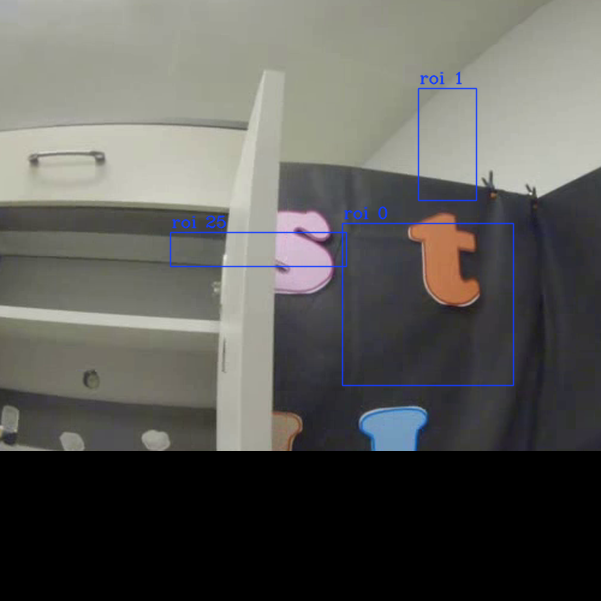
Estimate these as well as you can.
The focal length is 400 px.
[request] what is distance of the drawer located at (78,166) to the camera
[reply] roughly 470 mm
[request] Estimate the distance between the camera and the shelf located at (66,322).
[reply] roughly 387 mm
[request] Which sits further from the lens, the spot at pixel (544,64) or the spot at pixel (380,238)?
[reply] the spot at pixel (544,64)
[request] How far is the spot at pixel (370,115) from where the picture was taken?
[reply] roughly 2241 mm
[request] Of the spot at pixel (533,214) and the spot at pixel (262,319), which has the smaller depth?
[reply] the spot at pixel (262,319)
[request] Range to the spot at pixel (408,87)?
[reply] roughly 2008 mm
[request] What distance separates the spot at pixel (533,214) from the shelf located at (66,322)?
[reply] roughly 1161 mm
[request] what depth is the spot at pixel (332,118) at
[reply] roughly 2271 mm
